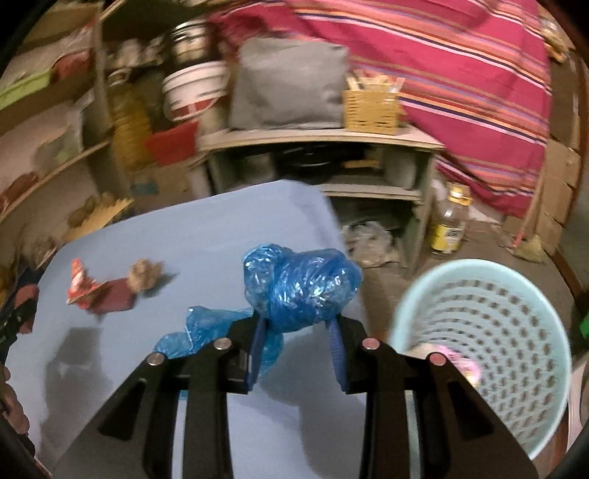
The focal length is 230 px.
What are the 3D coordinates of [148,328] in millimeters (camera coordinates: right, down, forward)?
(-169, 100, 206)

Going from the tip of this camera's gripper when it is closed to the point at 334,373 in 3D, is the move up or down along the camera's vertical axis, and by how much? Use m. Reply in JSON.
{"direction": "down", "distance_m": 0.070}

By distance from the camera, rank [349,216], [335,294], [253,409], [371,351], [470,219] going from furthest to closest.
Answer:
[470,219] > [349,216] > [253,409] > [335,294] > [371,351]

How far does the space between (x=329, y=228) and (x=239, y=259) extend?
0.529ft

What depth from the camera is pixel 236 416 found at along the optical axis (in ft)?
0.441

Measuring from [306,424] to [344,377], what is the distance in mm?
106

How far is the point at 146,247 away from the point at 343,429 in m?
0.382

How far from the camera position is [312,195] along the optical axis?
446mm

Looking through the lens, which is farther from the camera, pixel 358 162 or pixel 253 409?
pixel 358 162

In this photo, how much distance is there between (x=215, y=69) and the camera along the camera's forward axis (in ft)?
2.273

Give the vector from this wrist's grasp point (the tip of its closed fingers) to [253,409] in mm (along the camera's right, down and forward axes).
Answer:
(-34, 95, 10)

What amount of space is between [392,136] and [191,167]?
61.0 cm

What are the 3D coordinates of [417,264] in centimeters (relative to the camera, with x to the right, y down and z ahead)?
(54.2, 10.0, 90.3)

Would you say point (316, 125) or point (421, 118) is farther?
point (421, 118)

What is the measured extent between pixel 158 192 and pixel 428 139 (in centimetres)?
90.5

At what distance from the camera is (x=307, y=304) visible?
96mm

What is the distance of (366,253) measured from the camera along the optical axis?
2.951 ft

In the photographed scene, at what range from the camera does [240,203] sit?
1.338 ft

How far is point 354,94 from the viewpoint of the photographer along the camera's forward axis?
0.534m

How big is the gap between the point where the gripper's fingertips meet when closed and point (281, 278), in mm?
31

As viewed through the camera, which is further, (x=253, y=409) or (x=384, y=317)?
(x=384, y=317)

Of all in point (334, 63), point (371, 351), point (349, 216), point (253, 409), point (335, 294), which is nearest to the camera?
point (371, 351)

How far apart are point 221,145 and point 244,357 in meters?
0.726

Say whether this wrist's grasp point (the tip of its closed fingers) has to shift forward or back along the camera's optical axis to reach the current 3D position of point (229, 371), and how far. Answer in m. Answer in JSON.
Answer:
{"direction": "back", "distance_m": 0.063}

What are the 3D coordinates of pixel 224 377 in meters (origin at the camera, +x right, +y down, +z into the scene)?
(-0.024, 0.045, 0.063)

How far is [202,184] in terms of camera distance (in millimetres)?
702

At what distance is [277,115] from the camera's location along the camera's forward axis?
0.695 metres
